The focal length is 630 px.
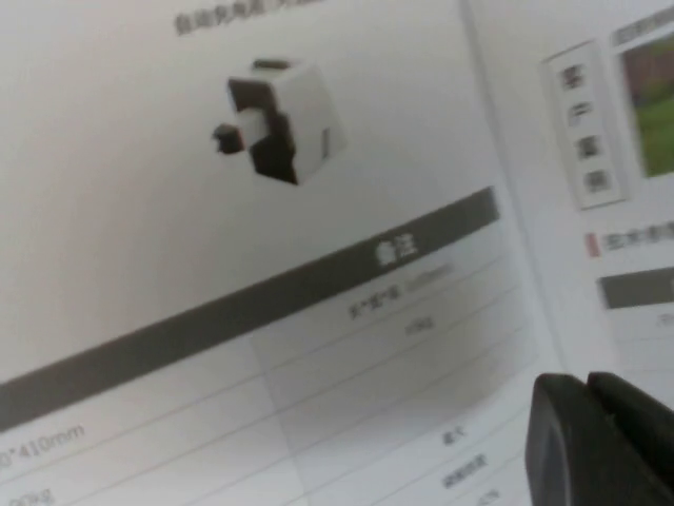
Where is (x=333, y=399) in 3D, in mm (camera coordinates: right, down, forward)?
(0, 31, 142)

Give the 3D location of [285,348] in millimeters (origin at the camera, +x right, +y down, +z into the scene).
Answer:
(-10, 19, 137)

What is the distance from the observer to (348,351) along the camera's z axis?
14.4cm

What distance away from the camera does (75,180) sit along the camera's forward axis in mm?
122

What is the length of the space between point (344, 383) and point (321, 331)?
13 mm

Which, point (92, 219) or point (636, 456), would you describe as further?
point (92, 219)

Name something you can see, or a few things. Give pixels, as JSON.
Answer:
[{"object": "dark bar", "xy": [264, 306]}]

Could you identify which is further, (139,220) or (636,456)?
(139,220)

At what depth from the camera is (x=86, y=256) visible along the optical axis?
0.402ft

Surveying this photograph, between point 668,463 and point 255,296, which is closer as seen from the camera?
point 668,463

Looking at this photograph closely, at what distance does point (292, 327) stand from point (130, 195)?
0.142 feet

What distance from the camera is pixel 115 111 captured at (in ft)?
0.413

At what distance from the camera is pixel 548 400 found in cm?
10.3

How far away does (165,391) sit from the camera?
0.127 metres

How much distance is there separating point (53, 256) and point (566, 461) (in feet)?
0.311

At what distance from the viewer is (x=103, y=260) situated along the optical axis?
4.87 inches

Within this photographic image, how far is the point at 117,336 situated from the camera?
12.4 centimetres
